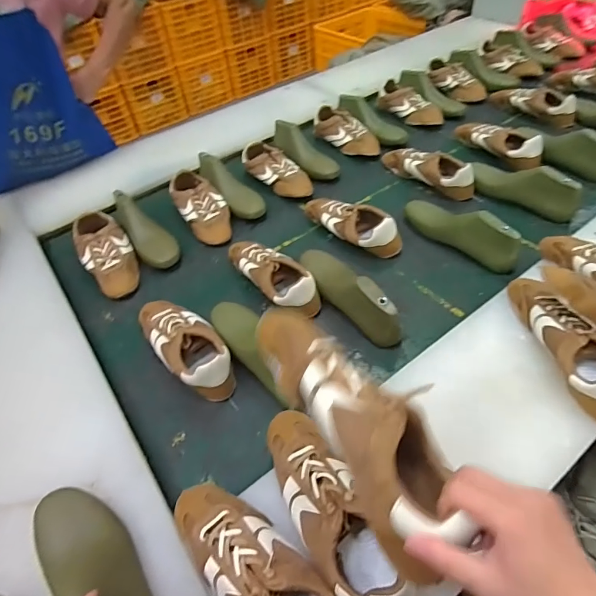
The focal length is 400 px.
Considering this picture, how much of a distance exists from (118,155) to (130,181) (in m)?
0.097

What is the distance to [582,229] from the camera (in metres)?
0.839

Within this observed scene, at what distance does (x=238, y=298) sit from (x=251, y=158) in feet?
1.479

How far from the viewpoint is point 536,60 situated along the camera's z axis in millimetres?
1417

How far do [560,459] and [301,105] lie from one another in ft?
4.159

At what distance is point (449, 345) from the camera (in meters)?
0.656

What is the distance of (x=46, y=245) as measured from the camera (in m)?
0.988

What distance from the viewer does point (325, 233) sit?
0.959 meters

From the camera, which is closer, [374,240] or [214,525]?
[214,525]

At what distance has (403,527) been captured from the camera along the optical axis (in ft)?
0.937

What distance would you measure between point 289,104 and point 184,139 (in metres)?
0.379

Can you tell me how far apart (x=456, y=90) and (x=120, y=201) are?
3.715 feet

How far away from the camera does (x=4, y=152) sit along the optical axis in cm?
106.2

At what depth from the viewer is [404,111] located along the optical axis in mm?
1295

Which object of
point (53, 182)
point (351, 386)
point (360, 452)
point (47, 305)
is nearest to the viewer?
point (360, 452)

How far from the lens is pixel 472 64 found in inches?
56.21

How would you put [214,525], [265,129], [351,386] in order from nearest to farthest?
[351,386] → [214,525] → [265,129]

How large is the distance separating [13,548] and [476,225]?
0.912m

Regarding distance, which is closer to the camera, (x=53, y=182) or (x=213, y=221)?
(x=213, y=221)

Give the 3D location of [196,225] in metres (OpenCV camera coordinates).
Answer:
(-0.246, -0.176, 0.982)

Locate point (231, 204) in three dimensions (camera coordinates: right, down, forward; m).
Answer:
(-0.165, -0.232, 1.002)

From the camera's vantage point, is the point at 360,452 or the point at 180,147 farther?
the point at 180,147

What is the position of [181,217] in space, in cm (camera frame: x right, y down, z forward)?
(-29.6, -20.5, 102.8)
